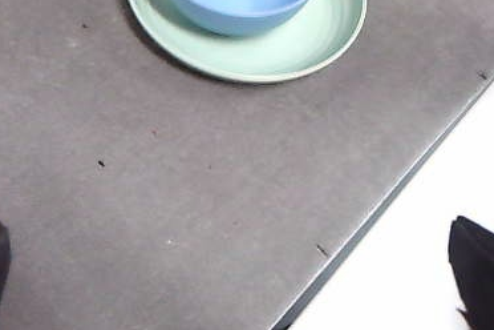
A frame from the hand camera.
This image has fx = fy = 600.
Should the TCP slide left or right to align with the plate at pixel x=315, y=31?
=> Right.
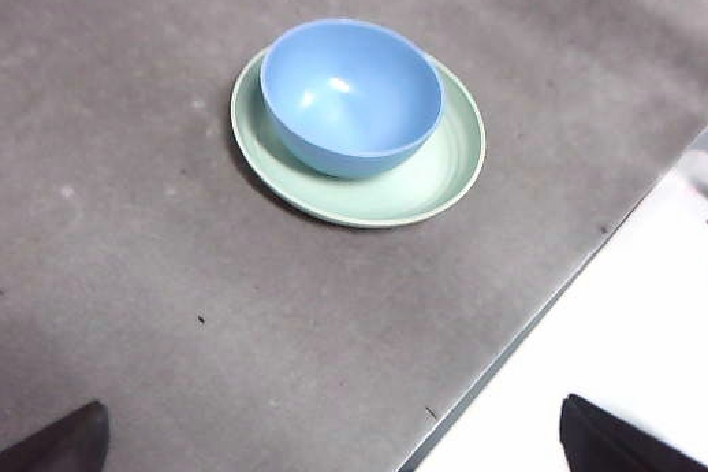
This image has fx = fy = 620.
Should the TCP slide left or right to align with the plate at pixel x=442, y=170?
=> Right.
